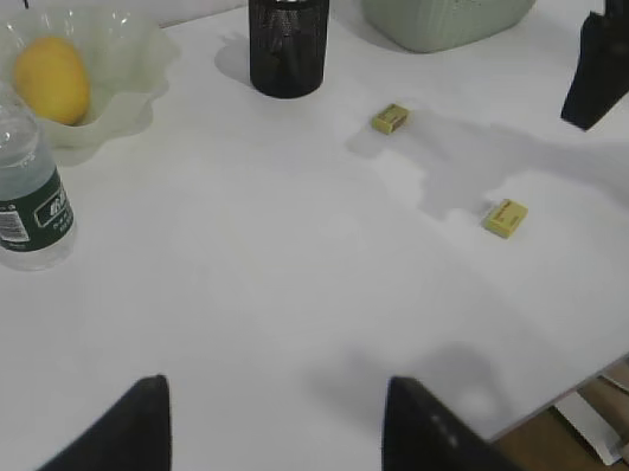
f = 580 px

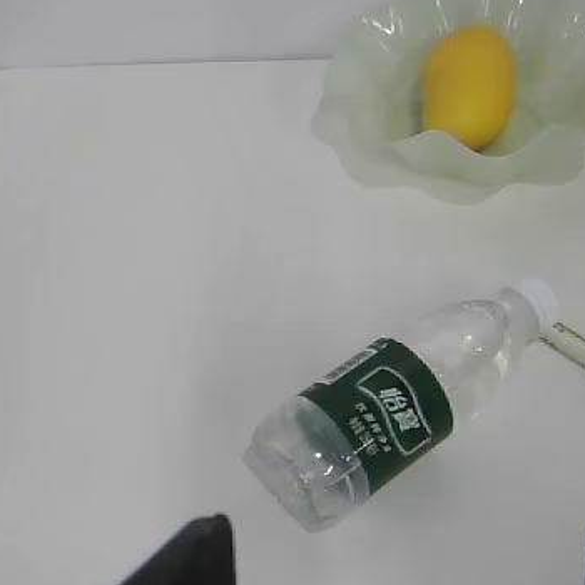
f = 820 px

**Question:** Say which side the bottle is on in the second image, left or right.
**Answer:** Right.

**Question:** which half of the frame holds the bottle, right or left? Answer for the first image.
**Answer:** Left.

